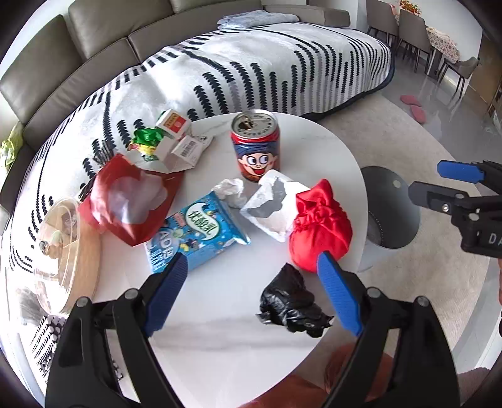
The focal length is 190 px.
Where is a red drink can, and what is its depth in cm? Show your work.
Pixel: (256, 146)
Opposite edges: (234, 151), (279, 139)
Size in pixels = √((279 - 234)² + (151 - 139)²) = 47 px
Actual size ≈ 5.9 cm
Distance = focal length × actual size / size in pixels = 190 × 5.9 / 47 = 23.9 cm
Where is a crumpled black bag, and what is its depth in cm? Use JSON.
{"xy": [292, 304], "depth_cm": 16.7}
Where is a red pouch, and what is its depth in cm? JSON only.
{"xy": [129, 201], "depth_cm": 21.5}
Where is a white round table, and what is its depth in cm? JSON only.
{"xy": [226, 339], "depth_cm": 19.1}
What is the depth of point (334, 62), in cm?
58.5
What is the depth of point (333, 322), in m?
0.496
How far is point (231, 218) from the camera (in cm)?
23.7
